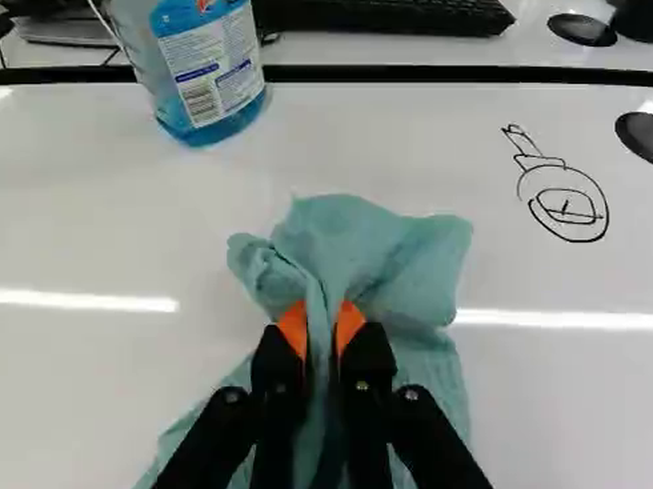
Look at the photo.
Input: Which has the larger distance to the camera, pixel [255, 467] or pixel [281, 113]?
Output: pixel [281, 113]
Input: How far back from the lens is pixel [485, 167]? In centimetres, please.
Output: 29.8 centimetres
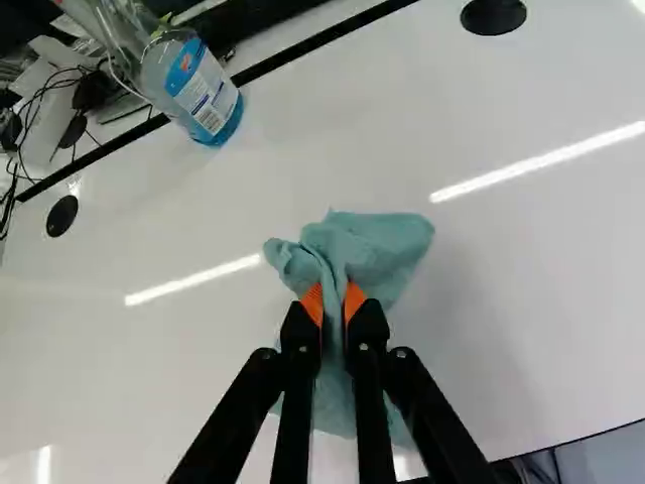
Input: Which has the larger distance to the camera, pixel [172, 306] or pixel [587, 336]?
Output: pixel [172, 306]
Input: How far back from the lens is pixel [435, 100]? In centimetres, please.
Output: 32.6 centimetres
